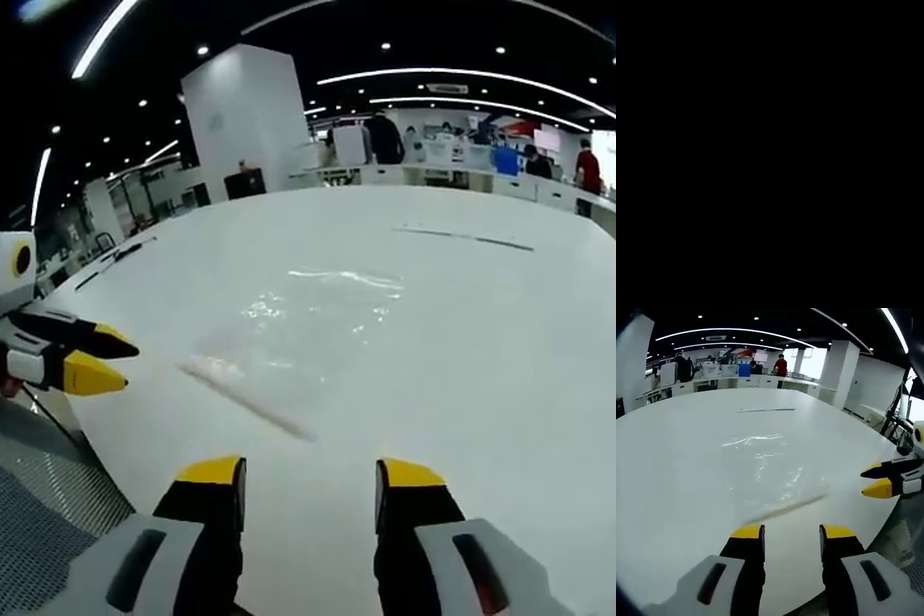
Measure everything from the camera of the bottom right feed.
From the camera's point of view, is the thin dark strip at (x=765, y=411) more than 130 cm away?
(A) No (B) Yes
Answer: A
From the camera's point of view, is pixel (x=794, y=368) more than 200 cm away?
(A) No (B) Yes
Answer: B
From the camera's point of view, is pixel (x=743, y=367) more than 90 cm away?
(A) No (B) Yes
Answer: B
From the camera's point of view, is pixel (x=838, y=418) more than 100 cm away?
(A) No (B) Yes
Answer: A
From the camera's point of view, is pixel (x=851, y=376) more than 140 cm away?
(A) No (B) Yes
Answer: B
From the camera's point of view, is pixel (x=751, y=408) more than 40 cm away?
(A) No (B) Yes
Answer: B
